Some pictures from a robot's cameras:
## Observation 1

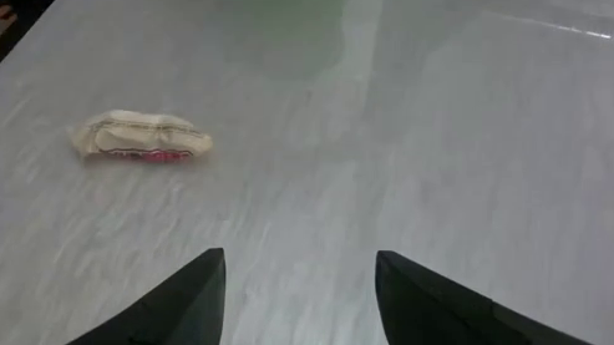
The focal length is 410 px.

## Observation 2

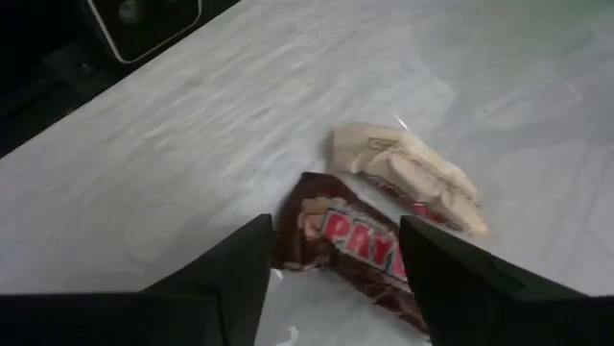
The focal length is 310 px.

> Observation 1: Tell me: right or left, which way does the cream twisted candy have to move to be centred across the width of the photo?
Right
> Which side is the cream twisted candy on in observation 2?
Right
